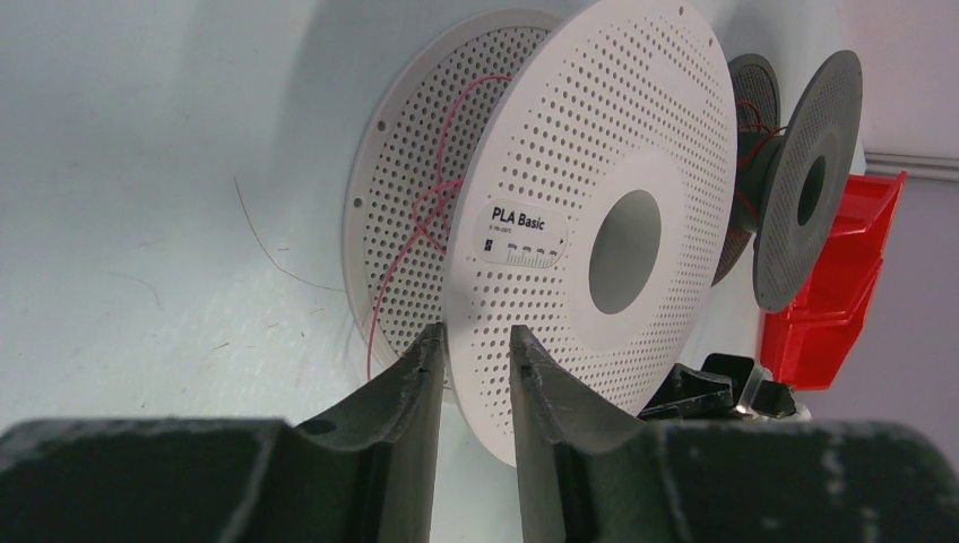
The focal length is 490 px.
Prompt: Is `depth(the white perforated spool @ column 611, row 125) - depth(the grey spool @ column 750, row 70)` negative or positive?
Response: negative

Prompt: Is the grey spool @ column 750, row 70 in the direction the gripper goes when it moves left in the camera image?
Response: no

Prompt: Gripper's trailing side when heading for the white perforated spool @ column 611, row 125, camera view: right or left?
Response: left

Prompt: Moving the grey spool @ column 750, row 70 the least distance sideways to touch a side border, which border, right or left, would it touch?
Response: right

